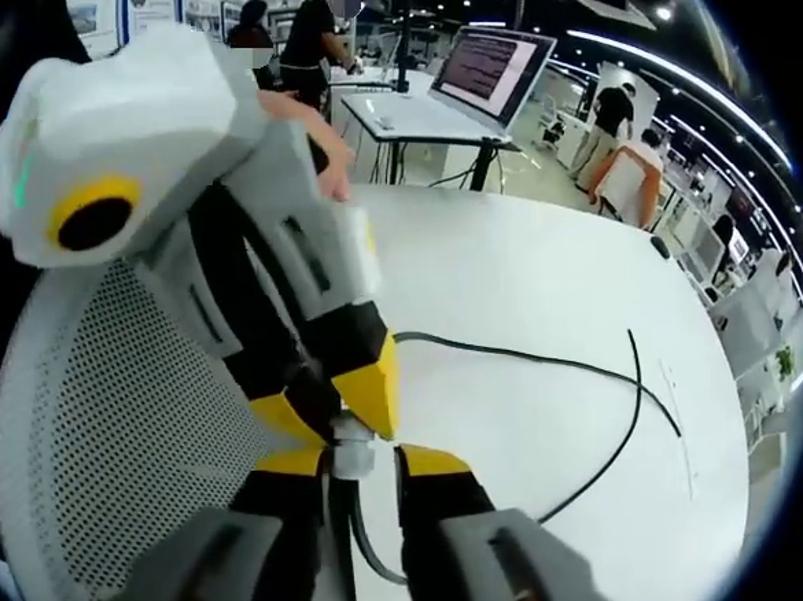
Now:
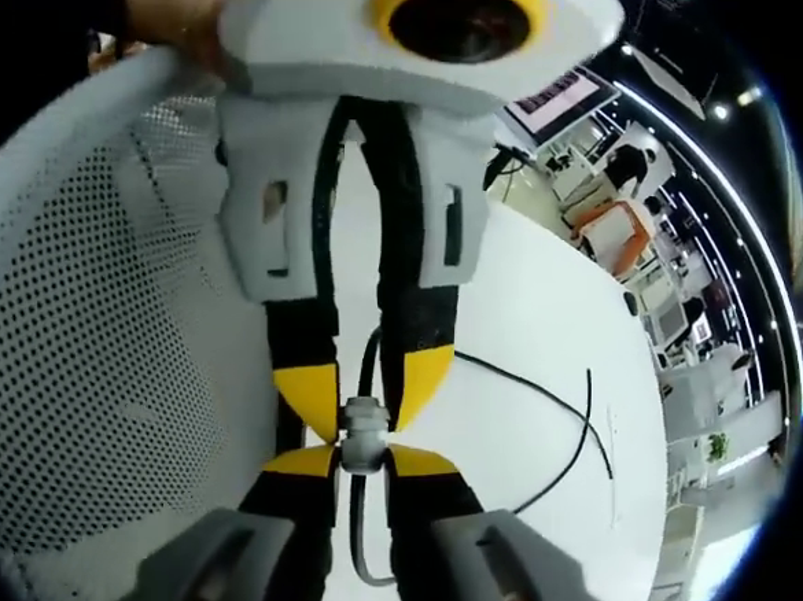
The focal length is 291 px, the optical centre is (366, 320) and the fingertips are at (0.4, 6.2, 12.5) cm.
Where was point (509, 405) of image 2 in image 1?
[547, 388]
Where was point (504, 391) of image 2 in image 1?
[539, 375]
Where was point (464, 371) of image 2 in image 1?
[493, 363]
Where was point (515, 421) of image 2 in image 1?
[556, 403]
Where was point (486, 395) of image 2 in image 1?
[519, 384]
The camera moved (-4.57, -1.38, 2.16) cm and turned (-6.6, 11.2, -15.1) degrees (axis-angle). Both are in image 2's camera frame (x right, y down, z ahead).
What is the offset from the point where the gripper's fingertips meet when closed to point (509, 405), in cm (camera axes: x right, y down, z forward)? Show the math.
Same point in image 1: (547, 388)
Lens distortion: too large to triangulate
Depth ≈ 31.8 cm
Right of the camera ≈ 17.7 cm
Down from the camera ≈ 10.5 cm
Offset = (right, down, depth) - fingertips = (17.7, 10.5, 31.8) - (0.4, 6.2, 12.5) = (17.3, 4.3, 19.3) cm
Would closing now pinch that exact spot? no
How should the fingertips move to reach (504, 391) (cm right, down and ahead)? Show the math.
Same point in image 1: (539, 375)
Lens distortion: too large to triangulate
Depth ≈ 32.3 cm
Right of the camera ≈ 17.0 cm
Down from the camera ≈ 8.8 cm
Offset = (right, down, depth) - fingertips = (17.0, 8.8, 32.3) - (0.4, 6.2, 12.5) = (16.6, 2.6, 19.8) cm
Would closing now pinch that exact spot? no
